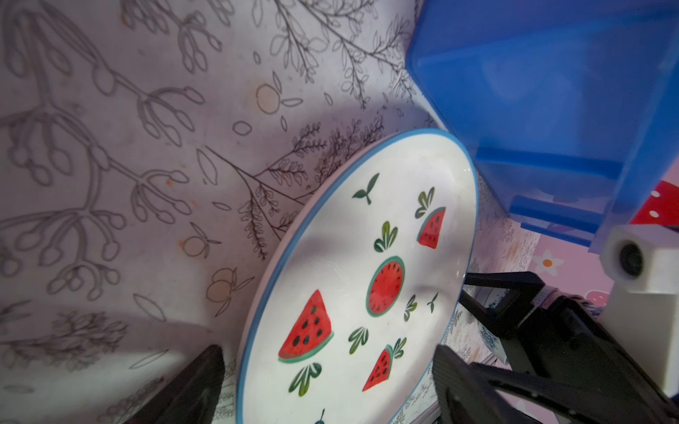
From this vantage point, how far off is the spot at (202, 317) (inches)?
=> The camera is 3.6 inches from the spot at (202, 317).
Judging from the image, how far is the plate at (360, 286) from the spot at (175, 204) (inches)?
=> Roughly 4.0 inches.
Guess how far the plate at (360, 286) is from the lens. I need it in inches.
=> The depth is 5.6 inches.
